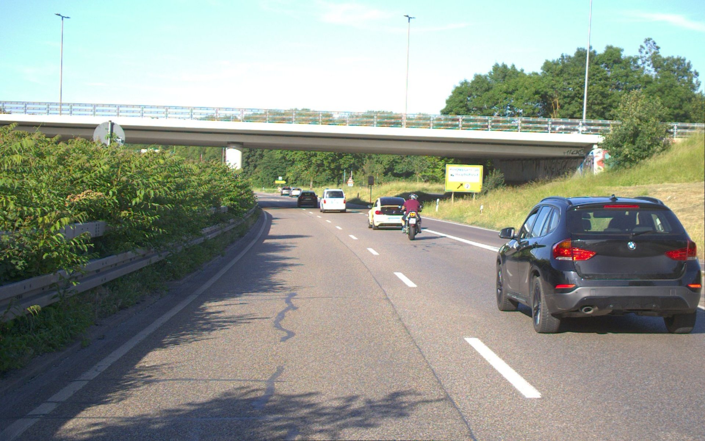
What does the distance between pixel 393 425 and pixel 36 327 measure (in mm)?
4441

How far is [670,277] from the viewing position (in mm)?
12619

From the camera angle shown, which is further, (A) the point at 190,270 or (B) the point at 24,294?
(A) the point at 190,270

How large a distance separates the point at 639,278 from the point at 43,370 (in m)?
5.90

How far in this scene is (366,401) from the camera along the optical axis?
944 centimetres

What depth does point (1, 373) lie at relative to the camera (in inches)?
382

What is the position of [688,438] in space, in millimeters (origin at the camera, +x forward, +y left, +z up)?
(8119, -2183, -1424)

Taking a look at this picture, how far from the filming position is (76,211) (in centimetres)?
1335

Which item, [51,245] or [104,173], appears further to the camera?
[104,173]

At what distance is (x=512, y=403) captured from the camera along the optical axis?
9.45m

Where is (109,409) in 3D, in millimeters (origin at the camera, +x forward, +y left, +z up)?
(9029, 1727, -1380)

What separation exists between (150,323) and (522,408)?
714cm

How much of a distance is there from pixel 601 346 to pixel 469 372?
2584 millimetres

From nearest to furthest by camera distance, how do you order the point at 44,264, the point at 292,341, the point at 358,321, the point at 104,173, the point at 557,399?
the point at 557,399 < the point at 44,264 < the point at 292,341 < the point at 358,321 < the point at 104,173

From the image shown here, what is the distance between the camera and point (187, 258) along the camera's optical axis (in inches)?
848

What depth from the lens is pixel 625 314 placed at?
12.5 metres

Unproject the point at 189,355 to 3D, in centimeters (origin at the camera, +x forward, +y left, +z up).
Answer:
(1208, 155, -133)

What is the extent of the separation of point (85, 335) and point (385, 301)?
675cm

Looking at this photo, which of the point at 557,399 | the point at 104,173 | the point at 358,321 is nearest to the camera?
the point at 557,399

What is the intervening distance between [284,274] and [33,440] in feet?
54.9

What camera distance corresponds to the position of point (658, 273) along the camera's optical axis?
42.1 ft

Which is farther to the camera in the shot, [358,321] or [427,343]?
[358,321]

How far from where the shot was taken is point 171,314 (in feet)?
53.4
